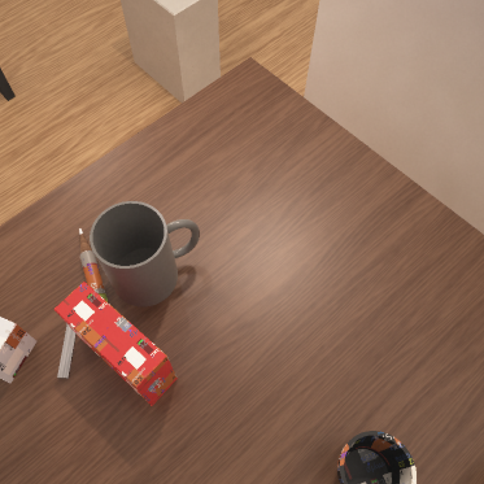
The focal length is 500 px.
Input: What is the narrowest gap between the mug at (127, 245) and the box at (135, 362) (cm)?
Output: 2.6 cm
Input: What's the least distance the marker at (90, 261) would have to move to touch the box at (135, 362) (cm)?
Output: 0.9 cm
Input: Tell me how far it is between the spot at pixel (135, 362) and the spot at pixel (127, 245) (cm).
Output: 18.7 cm
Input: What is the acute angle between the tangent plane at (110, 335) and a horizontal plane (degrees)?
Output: 0 degrees
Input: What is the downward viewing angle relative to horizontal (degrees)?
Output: 61 degrees
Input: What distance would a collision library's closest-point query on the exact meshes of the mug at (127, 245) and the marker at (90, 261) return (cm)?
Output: 1.0 cm
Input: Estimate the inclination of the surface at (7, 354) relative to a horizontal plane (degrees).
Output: 90 degrees
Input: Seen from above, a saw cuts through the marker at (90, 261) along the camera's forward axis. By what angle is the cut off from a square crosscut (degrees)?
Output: 69 degrees
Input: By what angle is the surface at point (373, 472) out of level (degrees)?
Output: 0 degrees
